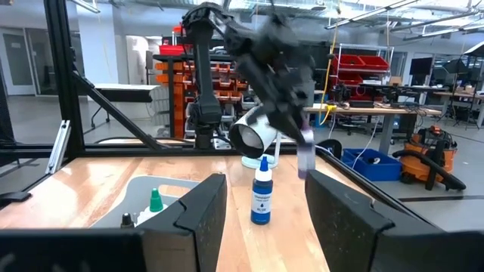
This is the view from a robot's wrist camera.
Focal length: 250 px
Q1. End effector frame, image vertical: up or down toward the bottle seen at column 262, row 180?
A1. down

Q2. Measured only along the gripper's pointing direction, how far away from the fingertips is the bottle seen at column 262, row 180? [inches] Digits only.
A2. 9

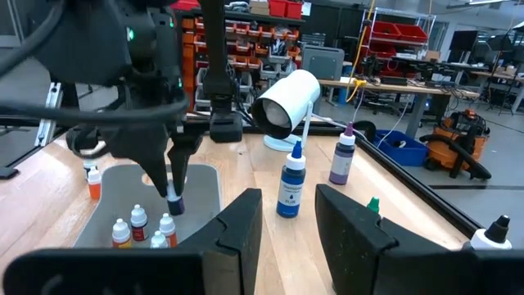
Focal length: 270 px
Q3. End effector frame, image vertical: up or down toward the white cap seen at column 120, row 229?
A3. down

Q4. Measured only along the gripper's pointing direction, how far away from the fingertips is the white cap seen at column 120, row 229? [inches] Digits only.
A4. 6

